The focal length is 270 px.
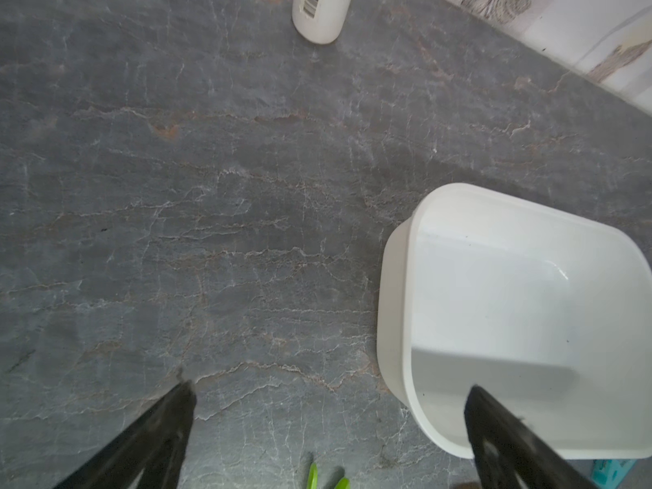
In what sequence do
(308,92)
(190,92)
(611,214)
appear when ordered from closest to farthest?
(190,92) < (308,92) < (611,214)

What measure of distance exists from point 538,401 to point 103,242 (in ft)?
1.236

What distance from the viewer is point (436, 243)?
0.252 m

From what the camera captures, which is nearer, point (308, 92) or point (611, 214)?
point (308, 92)

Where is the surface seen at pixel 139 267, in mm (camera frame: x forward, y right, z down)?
(187, -128, 15)

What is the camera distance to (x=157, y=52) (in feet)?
0.710

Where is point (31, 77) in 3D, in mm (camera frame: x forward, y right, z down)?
(189, -205, -109)

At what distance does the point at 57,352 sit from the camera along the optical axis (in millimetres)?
167

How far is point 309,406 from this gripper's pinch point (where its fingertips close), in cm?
12.3

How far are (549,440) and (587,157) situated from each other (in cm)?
33.3

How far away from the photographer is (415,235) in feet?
0.580

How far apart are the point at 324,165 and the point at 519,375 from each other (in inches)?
10.01

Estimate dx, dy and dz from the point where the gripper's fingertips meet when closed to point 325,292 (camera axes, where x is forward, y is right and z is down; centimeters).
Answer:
(12.5, 0.0, -1.3)

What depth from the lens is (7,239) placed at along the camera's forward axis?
169 millimetres

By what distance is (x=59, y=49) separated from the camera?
0.645 feet

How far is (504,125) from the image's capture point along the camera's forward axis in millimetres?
314

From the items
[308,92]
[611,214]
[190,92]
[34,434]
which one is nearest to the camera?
[34,434]

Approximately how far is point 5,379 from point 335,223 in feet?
0.743

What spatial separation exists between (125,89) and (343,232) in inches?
7.73

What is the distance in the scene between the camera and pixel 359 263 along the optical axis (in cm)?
23.3

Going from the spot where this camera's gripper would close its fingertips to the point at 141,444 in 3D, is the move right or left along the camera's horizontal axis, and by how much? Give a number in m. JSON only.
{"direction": "left", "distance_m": 0.050}

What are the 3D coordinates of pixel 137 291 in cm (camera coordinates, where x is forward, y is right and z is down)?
(18.4, -12.7, 3.0)

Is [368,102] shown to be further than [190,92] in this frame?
Yes

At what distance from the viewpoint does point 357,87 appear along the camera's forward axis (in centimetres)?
26.5

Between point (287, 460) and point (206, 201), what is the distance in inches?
7.22

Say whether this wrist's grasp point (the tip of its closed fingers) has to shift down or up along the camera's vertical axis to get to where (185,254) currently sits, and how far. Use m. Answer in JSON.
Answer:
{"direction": "up", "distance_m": 0.043}

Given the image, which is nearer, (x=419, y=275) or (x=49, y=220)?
(x=49, y=220)
